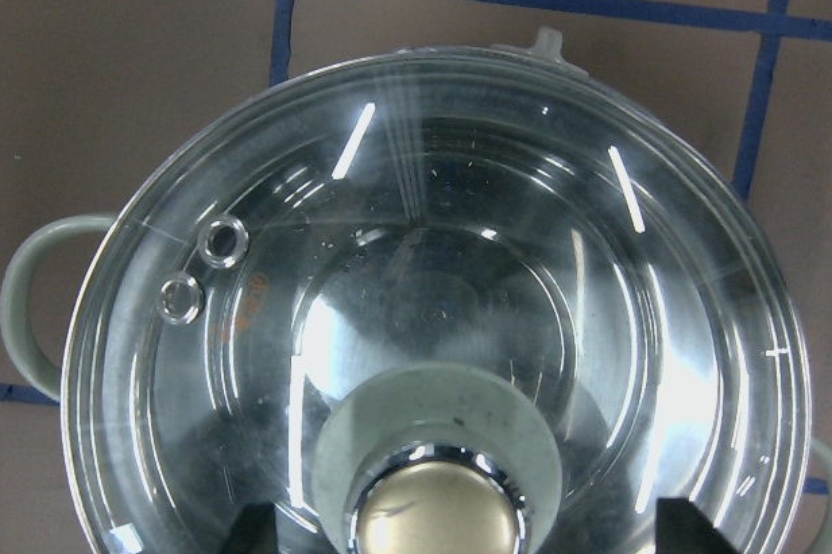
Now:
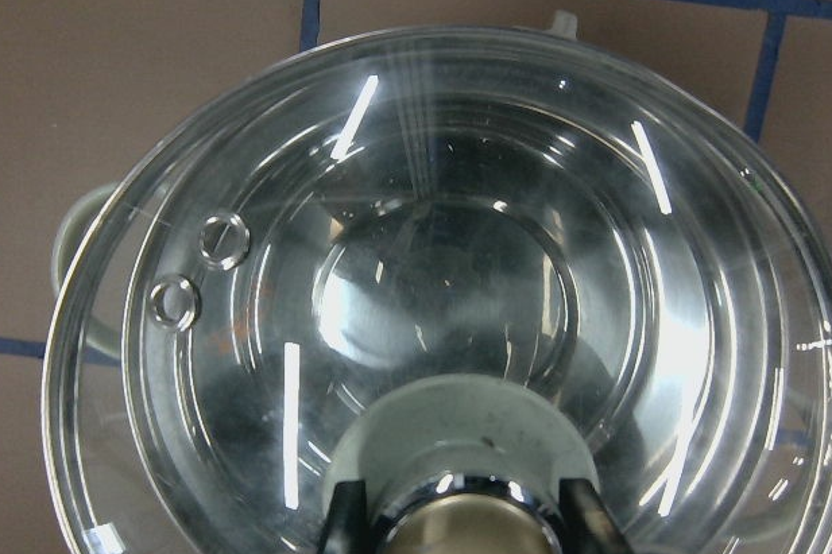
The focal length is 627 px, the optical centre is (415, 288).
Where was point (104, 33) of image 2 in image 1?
[65, 61]
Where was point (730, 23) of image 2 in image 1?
[721, 45]
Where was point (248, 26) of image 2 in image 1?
[216, 53]
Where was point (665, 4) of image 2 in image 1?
[653, 26]
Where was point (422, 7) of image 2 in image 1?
[398, 32]
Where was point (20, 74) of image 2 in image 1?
out of view
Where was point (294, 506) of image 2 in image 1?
out of view
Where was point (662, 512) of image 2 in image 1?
out of view
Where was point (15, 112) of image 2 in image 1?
out of view
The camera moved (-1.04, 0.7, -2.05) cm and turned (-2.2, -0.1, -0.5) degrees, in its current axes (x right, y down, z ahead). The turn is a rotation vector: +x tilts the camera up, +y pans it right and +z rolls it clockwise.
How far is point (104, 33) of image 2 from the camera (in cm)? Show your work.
In image 1: (65, 61)
Lens distortion: small
Corrected for the turn = (65, 61) rotated by (2.2, 0.1, 0.5) degrees = (63, 31)
Shift in x = 63 − 104 = -41 px
Pixels from centre = 63 − 415 = -352 px
Depth = (focal length × move right − pixels from centre × move ahead) ÷ shift = (627 × (-1.04) − (-352) × (-2.05)) ÷ (-41) = (-652.08 − 721.6) ÷ (-41) = -1373.68 ÷ (-41) = 33.5 cm
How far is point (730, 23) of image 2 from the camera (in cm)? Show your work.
In image 1: (721, 45)
Lens distortion: small
Corrected for the turn = (721, 45) rotated by (2.2, 0.1, 0.5) degrees = (729, 19)
Shift in y = 19 − 23 = -4 px, too small to triangulate
Depth ≈ 32.9 cm
